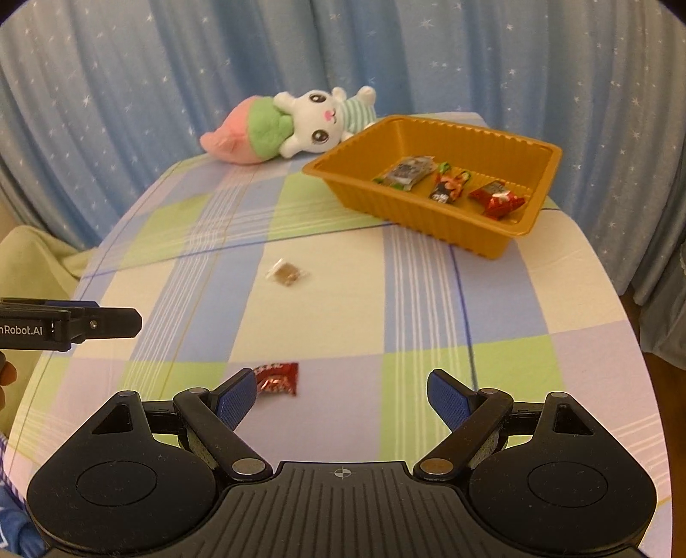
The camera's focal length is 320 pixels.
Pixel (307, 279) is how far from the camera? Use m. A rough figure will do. Approximately 0.35m.
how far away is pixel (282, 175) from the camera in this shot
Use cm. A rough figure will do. I'd say 52cm.
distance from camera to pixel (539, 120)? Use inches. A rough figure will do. Close to 26in.
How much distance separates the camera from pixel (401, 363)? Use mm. 257mm.
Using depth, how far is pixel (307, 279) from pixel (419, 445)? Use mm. About 207mm.
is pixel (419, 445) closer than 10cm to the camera No.
